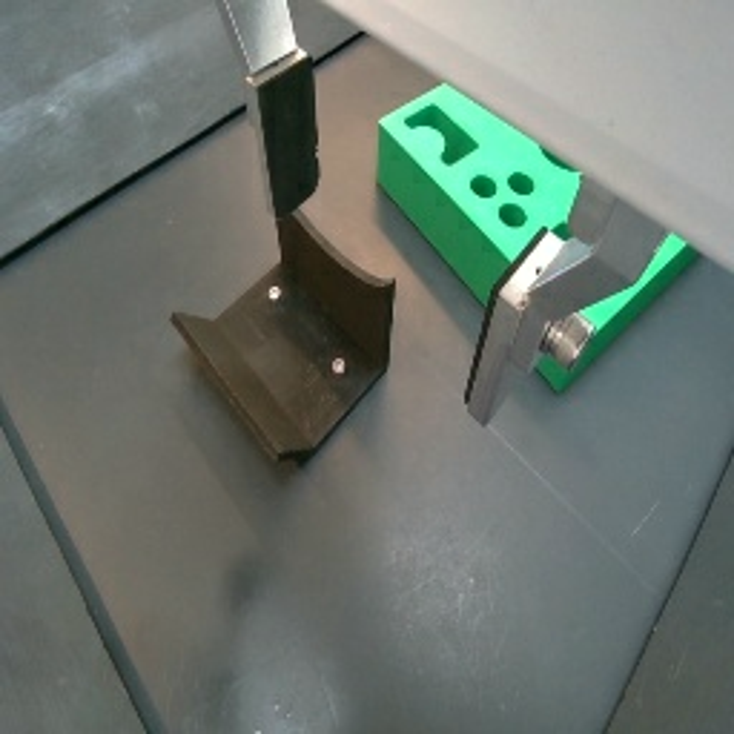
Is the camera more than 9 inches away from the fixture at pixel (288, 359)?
Yes.

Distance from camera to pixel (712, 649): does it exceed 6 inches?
Yes.

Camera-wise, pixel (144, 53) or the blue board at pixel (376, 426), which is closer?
I can't see the blue board here.

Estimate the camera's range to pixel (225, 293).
Around 14.8 inches.

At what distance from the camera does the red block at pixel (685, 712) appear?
I can't find the red block in this picture.

